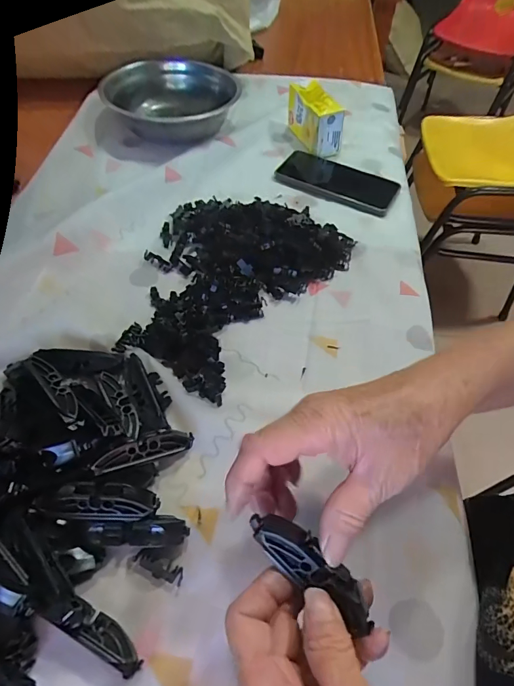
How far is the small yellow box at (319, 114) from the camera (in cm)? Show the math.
Edges: (316, 81), (316, 155)
True size ~ 11.3 cm
Size in the image = 155 - 81 = 74 px
Focal length ~ 400 px
Distance from the camera = focal length * true size / size in the image = 400 * 11.3 / 74 = 61.1 cm
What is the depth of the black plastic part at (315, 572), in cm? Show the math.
Edges: (253, 514), (373, 627)
True size ~ 8.9 cm
Size in the image = sqrt((373 - 253)**2 + (627 - 514)**2) = 165 px
Distance from the camera = focal length * true size / size in the image = 400 * 8.9 / 165 = 21.6 cm
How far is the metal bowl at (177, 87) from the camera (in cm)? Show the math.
Edges: (98, 93), (240, 89)
True size ~ 22.8 cm
Size in the image = sqrt((240 - 98)**2 + (93 - 89)**2) = 142 px
Distance from the camera = focal length * true size / size in the image = 400 * 22.8 / 142 = 64.2 cm
